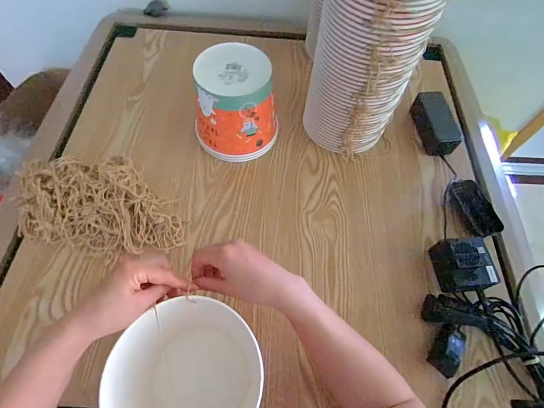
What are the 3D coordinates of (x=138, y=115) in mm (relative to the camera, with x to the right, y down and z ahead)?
(-281, -186, 669)

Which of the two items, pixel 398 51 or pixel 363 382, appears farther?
pixel 398 51

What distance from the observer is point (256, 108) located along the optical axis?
533mm

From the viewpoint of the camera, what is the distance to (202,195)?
0.583m

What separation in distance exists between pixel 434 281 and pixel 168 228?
1.460 feet

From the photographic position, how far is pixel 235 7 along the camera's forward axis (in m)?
0.845

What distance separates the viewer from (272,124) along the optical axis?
23.72 inches

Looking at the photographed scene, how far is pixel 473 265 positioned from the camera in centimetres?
49.1

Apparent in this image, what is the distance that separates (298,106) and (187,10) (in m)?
0.457

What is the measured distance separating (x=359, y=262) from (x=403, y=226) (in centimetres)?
11.0

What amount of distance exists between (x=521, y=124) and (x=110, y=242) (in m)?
1.611

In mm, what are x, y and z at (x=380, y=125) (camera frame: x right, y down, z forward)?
(198, -144, 585)

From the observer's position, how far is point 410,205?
0.591 m

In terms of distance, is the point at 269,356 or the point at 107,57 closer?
the point at 269,356

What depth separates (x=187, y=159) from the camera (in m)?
0.622

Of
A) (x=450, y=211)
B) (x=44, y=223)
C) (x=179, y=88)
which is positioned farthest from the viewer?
(x=179, y=88)

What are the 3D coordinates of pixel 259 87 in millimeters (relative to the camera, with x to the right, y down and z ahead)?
(-20, -186, 510)

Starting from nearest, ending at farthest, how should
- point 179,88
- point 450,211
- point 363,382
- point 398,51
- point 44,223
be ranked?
1. point 363,382
2. point 398,51
3. point 44,223
4. point 450,211
5. point 179,88

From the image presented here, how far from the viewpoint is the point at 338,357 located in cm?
38.3

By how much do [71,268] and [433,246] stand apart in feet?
1.931

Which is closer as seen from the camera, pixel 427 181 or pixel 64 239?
pixel 64 239

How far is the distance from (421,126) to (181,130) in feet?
1.639

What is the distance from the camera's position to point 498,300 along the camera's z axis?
0.482 meters
